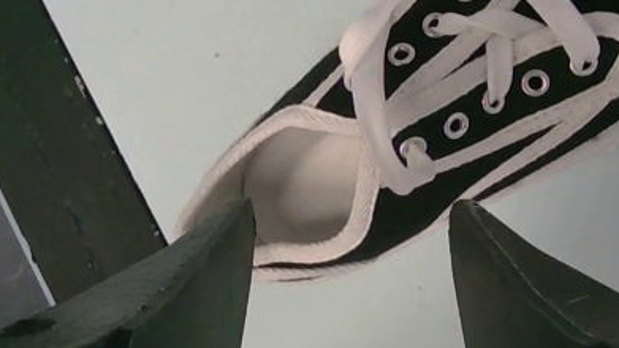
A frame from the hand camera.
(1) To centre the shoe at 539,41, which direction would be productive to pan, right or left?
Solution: right
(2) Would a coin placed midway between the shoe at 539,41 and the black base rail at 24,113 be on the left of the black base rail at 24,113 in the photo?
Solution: no
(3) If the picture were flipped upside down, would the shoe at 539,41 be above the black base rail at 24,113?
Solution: no
